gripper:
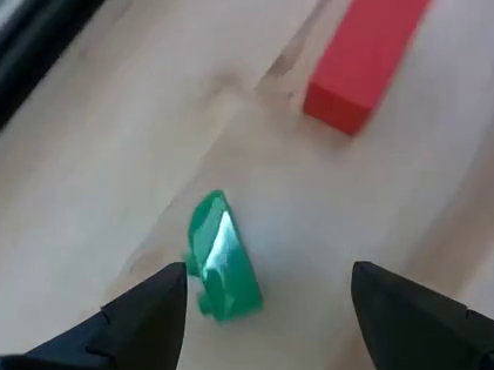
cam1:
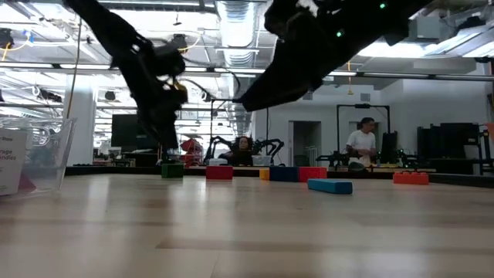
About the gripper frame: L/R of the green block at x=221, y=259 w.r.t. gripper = left
